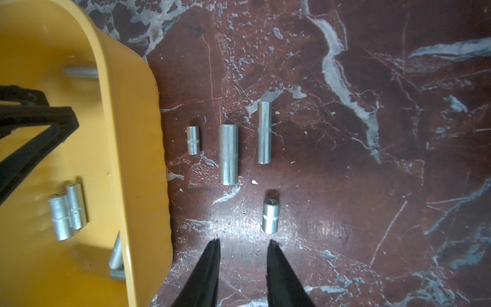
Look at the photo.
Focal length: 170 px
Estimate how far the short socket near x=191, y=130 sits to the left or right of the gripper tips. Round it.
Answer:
5 centimeters to the left
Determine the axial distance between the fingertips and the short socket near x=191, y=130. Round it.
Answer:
about 8 centimeters
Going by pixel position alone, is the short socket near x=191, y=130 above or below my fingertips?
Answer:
above
